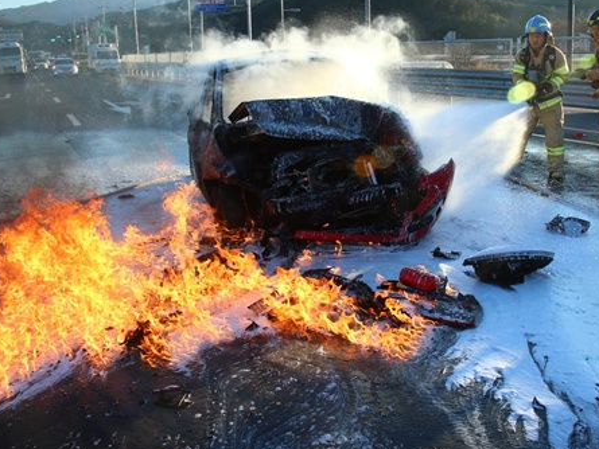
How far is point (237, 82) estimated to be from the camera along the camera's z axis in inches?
249

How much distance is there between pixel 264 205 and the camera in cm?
514

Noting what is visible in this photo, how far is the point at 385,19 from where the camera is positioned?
219 feet

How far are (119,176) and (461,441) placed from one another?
7.39 m

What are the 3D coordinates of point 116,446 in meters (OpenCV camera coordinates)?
(-0.82, 1.00, 2.74)

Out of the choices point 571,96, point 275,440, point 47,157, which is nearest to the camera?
point 275,440

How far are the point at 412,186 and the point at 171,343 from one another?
8.68 feet

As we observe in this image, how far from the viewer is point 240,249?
5407 millimetres

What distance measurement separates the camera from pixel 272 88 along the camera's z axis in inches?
253

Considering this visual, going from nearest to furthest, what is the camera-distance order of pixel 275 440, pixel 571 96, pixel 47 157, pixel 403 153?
pixel 275 440 < pixel 403 153 < pixel 47 157 < pixel 571 96

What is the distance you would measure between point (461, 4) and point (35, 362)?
68.3m

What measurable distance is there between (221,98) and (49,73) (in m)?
60.5

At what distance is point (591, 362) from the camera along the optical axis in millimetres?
3418

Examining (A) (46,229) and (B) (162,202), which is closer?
(A) (46,229)

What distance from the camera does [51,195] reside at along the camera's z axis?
7895 millimetres

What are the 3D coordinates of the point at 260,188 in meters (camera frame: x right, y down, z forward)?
(-0.33, -0.31, 5.25)

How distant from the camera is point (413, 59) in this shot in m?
24.9

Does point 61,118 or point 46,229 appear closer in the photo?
point 46,229

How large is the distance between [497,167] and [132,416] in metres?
6.14

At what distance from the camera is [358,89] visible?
6.77m

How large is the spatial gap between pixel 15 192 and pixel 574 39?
15710mm

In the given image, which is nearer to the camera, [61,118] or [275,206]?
[275,206]

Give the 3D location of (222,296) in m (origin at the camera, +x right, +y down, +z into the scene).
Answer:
(-0.55, 0.51, 4.36)
